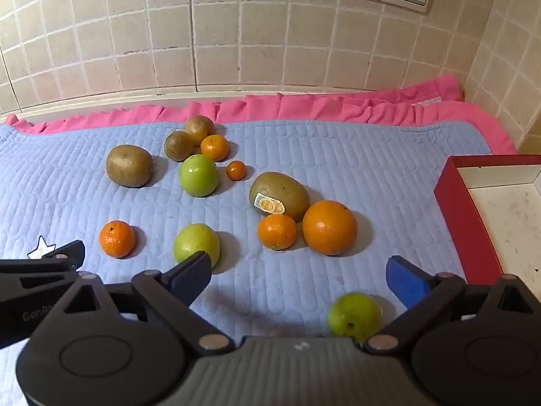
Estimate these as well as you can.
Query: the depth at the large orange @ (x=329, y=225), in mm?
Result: 286
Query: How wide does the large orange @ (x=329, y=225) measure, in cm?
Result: 5.6
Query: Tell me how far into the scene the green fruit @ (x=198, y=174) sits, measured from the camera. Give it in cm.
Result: 32.3
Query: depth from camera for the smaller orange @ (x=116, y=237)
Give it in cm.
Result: 26.2
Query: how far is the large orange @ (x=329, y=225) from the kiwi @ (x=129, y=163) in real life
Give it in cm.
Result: 25.4
